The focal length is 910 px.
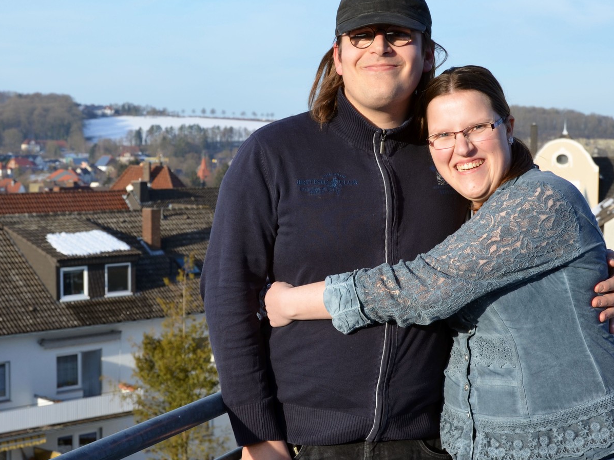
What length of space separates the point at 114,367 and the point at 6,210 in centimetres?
1925

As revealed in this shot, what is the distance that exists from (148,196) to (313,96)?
148ft

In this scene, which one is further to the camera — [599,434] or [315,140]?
[315,140]

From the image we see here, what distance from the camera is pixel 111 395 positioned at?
2349 cm

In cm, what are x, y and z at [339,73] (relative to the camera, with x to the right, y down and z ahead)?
(11, -51, 293)

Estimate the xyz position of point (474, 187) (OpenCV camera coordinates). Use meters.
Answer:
(0.49, -0.12, 2.66)

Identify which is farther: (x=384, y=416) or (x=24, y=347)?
(x=24, y=347)

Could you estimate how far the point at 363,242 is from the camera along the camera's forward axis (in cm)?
272

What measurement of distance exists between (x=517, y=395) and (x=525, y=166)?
66 centimetres

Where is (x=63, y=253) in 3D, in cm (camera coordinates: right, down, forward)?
(-655, 63, 2441)

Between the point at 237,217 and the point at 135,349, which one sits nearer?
the point at 237,217

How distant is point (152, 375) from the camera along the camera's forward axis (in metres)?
20.7

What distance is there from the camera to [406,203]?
2.79 m

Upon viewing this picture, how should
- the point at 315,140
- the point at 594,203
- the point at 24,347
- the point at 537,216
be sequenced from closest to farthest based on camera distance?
the point at 537,216, the point at 315,140, the point at 24,347, the point at 594,203

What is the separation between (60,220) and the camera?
27.5 m

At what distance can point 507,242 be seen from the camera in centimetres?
236

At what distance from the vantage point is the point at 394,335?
2.68 m

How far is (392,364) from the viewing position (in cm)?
269

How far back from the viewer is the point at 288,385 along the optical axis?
2.73 m

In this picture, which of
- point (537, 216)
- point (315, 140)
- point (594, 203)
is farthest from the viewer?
point (594, 203)

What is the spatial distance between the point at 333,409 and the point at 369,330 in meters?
0.26

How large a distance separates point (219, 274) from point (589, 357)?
1057mm

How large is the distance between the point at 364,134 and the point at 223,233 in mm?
557
